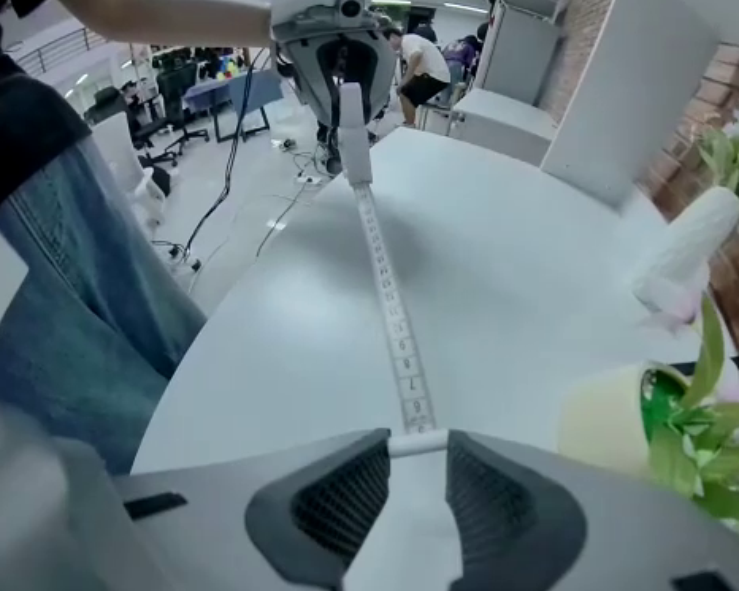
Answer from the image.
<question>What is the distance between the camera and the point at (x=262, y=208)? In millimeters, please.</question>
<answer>1683</answer>
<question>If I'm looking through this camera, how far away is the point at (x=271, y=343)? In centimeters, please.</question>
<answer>20.0</answer>
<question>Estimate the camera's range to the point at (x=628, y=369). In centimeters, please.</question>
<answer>10.4</answer>
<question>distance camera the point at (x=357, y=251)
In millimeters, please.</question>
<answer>262</answer>
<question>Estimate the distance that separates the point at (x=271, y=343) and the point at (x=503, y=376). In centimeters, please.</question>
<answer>19.9</answer>
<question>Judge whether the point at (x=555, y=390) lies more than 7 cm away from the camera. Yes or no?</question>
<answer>yes</answer>
